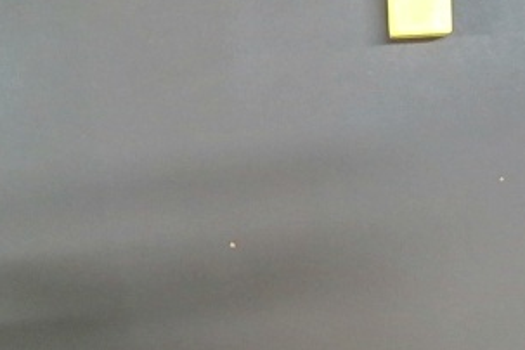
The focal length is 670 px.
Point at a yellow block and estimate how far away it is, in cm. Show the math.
Pixel: (420, 0)
Edge pixels: (389, 5), (451, 2)
Apparent span = sqrt((451 - 389)^2 + (5 - 2)^2) = 62 px
True span: about 4.8 cm
Depth = focal length * true span / apparent span = 670 * 4.8 / 62 = 51.9 cm
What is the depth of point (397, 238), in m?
0.587
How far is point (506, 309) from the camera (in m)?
0.591
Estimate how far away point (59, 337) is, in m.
0.612
